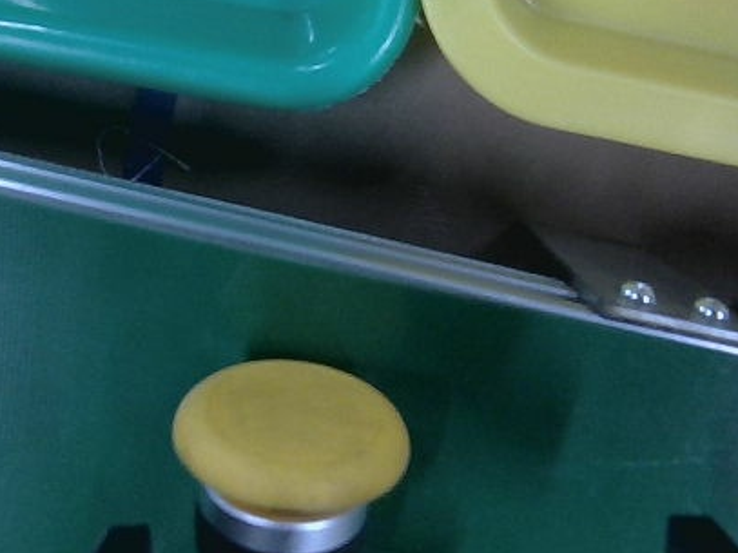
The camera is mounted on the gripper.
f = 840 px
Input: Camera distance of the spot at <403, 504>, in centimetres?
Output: around 16.5 centimetres
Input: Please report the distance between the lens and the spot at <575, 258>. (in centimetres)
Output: around 19.0 centimetres
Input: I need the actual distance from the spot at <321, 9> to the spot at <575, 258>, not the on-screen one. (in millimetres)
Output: around 83 millimetres
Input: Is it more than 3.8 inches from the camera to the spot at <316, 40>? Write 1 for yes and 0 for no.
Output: 1
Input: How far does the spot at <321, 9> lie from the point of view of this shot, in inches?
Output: around 7.8 inches
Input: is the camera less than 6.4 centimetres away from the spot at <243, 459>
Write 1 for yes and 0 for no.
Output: 0
